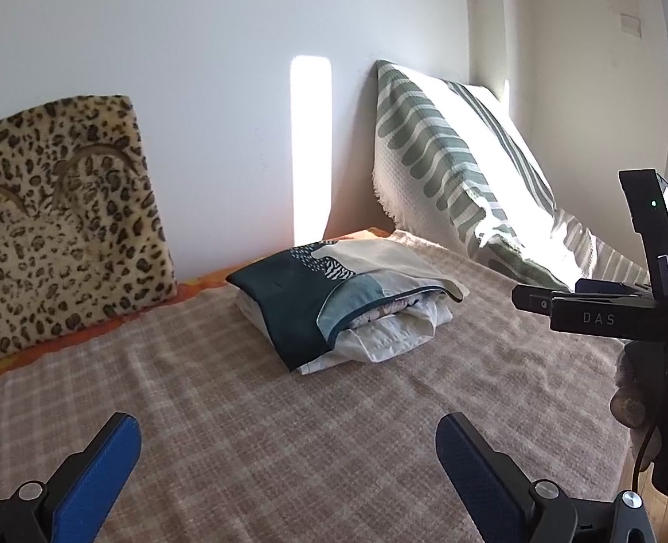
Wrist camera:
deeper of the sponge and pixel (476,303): Not in view.
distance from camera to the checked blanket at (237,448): 11.0 inches.
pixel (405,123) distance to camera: 30.9 inches.
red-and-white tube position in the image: Not in the image.
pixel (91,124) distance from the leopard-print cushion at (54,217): 6.0 inches.
